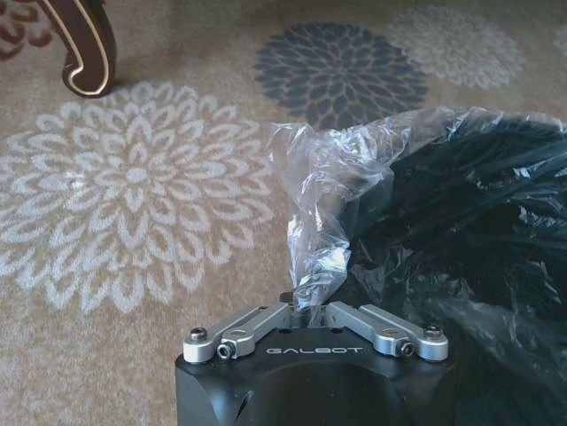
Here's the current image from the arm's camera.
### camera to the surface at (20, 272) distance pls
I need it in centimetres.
46.2 cm

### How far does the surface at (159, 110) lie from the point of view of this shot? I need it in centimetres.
64.0 cm

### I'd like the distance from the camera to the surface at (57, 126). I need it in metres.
0.596 m

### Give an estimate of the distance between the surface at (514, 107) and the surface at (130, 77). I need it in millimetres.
811 mm

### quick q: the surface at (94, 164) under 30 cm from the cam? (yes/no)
no

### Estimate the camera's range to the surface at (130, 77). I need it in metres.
0.677 m

